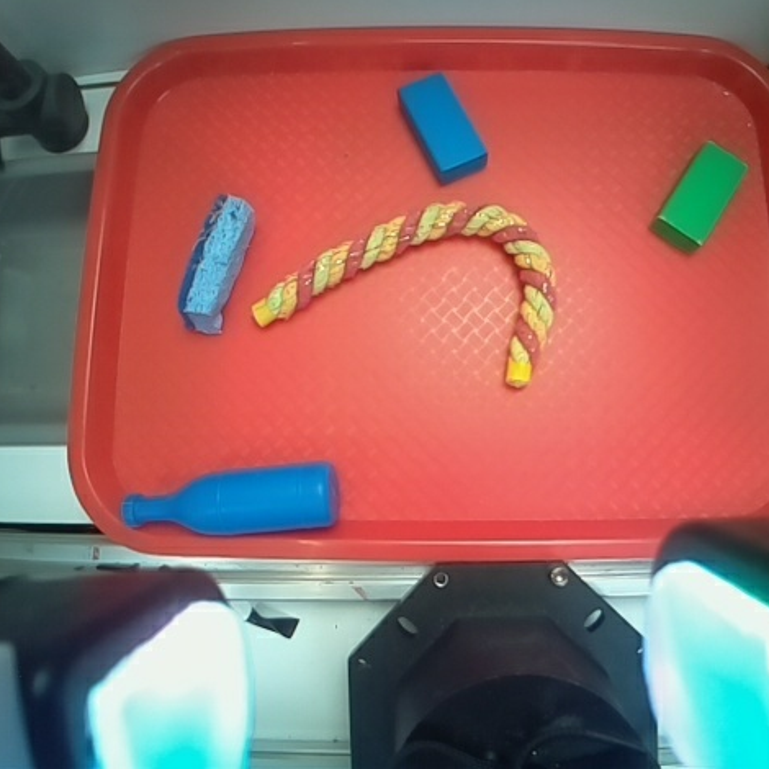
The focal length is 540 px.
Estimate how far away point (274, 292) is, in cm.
27.8
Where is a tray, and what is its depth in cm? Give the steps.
Location: (449, 508)
Edge pixels: (451, 30), (451, 558)
Apparent size = 558 - 30 = 528 px
Actual size ≈ 29.2 cm
Depth = focal length * actual size / apparent size = 540 * 29.2 / 528 = 29.9 cm
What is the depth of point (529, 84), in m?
0.31
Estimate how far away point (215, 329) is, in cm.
28.2
